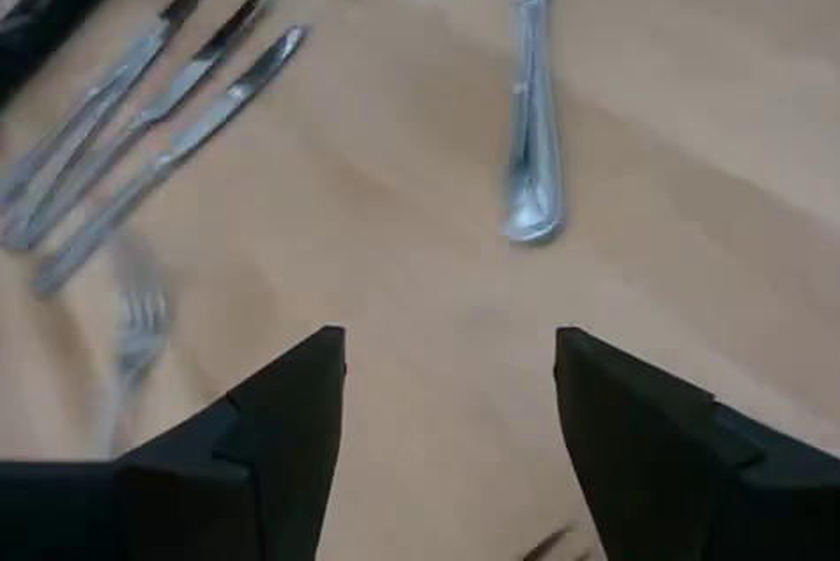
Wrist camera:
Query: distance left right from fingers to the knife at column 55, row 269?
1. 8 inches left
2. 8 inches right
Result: 1.
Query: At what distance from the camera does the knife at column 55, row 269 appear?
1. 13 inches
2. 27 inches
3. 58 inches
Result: 1.
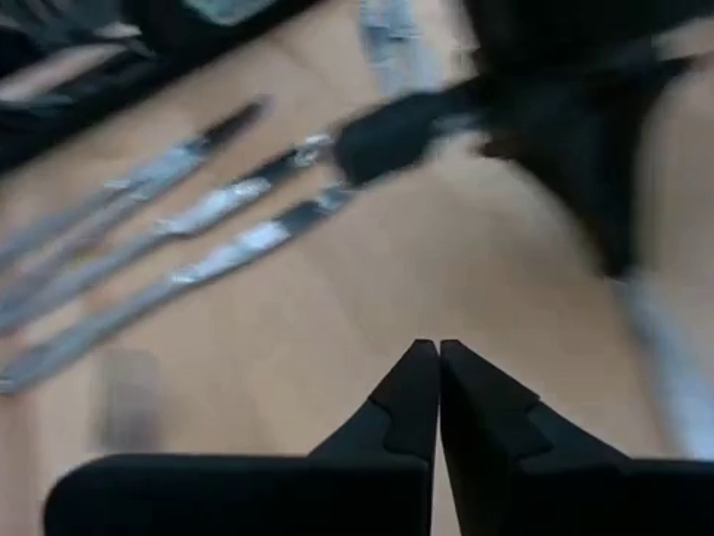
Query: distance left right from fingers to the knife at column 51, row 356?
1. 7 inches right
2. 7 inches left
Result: 2.
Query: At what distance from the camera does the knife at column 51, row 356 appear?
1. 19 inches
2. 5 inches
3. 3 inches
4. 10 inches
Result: 4.
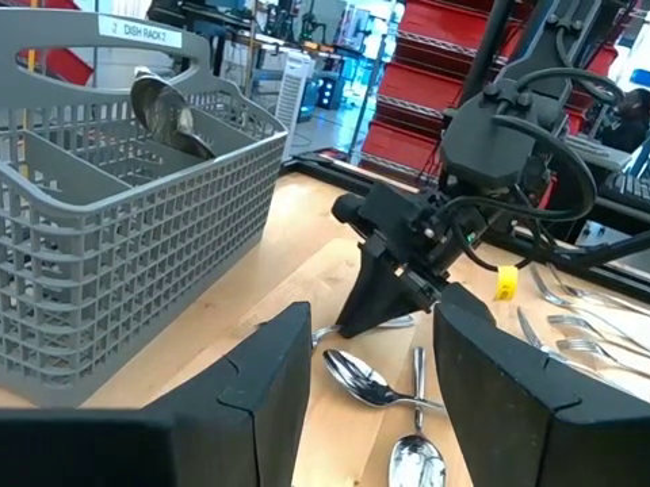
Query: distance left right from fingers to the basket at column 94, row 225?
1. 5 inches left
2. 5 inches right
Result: 1.
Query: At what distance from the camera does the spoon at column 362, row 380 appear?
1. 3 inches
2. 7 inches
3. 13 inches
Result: 3.
